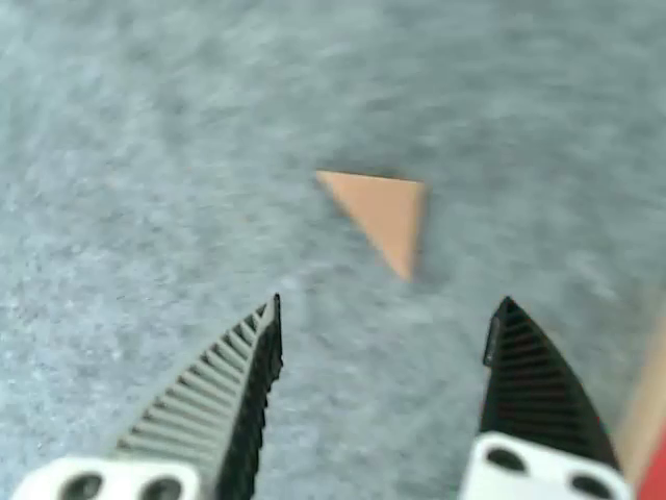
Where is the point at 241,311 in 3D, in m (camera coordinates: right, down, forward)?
(-0.033, 0.022, 0.173)

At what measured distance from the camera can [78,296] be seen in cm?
17.2

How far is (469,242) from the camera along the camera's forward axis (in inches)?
6.47

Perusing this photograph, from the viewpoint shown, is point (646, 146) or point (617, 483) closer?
point (617, 483)

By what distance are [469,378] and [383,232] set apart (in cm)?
6.6

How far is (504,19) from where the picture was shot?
0.488 feet

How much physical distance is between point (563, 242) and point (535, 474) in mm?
112

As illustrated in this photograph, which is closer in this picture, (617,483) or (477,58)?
(617,483)

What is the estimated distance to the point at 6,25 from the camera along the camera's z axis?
0.487ft

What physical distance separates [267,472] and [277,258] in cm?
9.1

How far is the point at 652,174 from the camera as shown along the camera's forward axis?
0.158 meters

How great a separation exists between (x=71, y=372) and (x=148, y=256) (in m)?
0.057

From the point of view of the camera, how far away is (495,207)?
6.35 inches

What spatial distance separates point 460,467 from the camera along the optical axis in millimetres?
190

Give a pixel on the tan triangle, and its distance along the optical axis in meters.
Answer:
(386,208), 0.159 meters

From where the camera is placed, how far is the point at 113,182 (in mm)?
161

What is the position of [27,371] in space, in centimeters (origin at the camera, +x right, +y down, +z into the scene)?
(-11.7, 4.5, 18.1)
